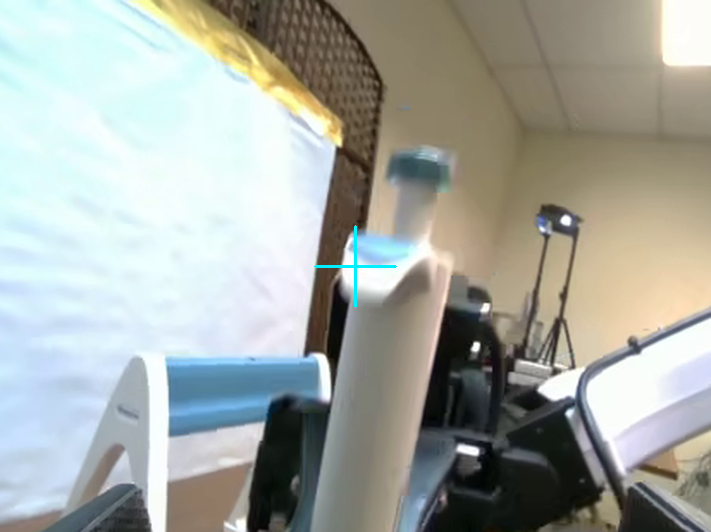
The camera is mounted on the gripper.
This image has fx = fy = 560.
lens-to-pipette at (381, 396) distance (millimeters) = 140
